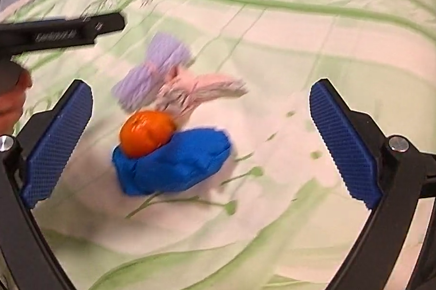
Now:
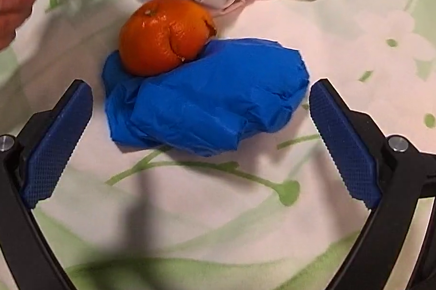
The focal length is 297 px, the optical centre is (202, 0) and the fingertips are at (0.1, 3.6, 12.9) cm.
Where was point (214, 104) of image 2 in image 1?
[177, 162]
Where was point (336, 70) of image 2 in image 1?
[252, 137]
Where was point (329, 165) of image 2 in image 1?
[252, 190]
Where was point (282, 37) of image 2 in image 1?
[217, 123]
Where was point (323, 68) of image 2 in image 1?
[245, 137]
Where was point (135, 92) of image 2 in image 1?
[133, 166]
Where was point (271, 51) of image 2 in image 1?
[210, 131]
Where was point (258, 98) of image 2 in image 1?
[199, 156]
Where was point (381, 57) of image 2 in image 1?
[282, 124]
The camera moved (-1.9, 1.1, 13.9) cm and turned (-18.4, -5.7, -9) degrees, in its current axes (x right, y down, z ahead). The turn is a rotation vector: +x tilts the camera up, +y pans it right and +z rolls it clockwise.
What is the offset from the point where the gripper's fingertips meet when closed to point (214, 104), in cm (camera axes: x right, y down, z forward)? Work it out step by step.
In image 1: (177, 162)
Lens distortion: too large to triangulate
Depth by eye ≈ 13.4 cm
Right of the camera ≈ 0.6 cm
Down from the camera ≈ 4.9 cm
From the fingertips = (right, down, depth) − fingertips = (0.6, 4.9, 13.4) − (0.1, 3.6, 12.9) = (0.5, 1.3, 0.5) cm
Is that point where the fingertips would close? maybe
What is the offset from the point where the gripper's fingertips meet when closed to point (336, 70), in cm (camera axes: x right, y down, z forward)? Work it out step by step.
In image 1: (252, 137)
Lens distortion: too large to triangulate
Depth by eye ≈ 17.4 cm
Right of the camera ≈ 8.6 cm
Down from the camera ≈ 4.6 cm
From the fingertips = (right, down, depth) − fingertips = (8.6, 4.6, 17.4) − (0.1, 3.6, 12.9) = (8.5, 1.0, 4.5) cm
Is that point where the fingertips would close? no
